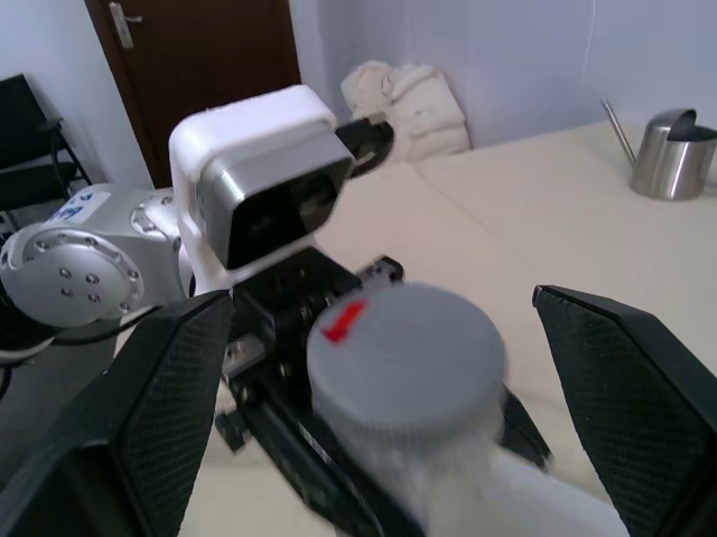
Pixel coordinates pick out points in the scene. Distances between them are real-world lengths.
Let me check the distance from the point at (137, 229) to the point at (280, 291). Reply in plain English.
About 10.3 cm apart.

In this image, which is closer: the point at (30, 469) or the point at (417, 177)? Reply in plain English.
It looks like the point at (30, 469) is nearer.

Less than 20 cm between the lens and the point at (316, 263)?
yes

Depth order question: does the point at (280, 291) come after the point at (137, 229) going away from the camera?
no

What's the distance between the point at (316, 263) and the point at (417, 177)? Reply in plain English.
Around 50.2 cm.

how far is it the point at (454, 382) to the point at (30, 469)
Reply in plain English.
Roughly 7.1 cm in a straight line.

What's the distance from my viewpoint to the point at (454, 382)? Reply in plain English.
9.0 cm from the camera.

If I'm looking through this camera, how far away is the point at (212, 321)? Reply in plain English.
Roughly 8.8 cm from the viewpoint.

